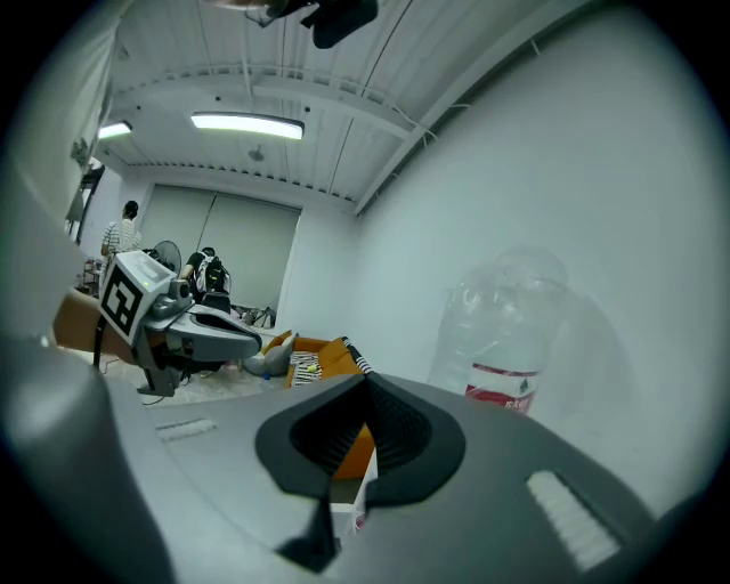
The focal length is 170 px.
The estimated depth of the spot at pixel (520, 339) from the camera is 24.1 centimetres.
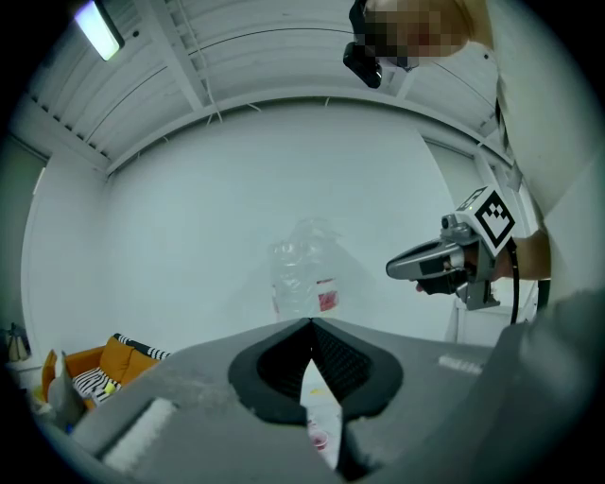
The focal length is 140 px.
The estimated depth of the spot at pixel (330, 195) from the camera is 86.1 centimetres.
